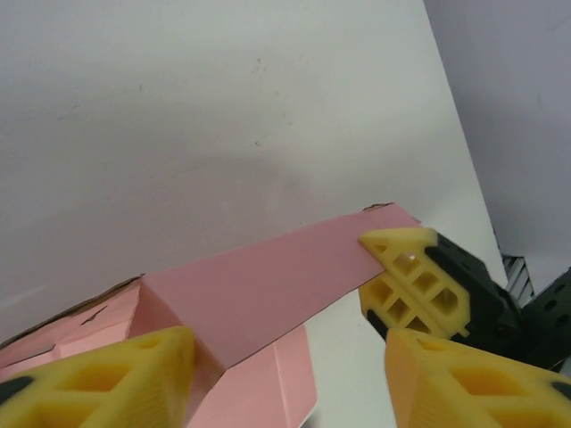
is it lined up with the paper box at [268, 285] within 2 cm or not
yes
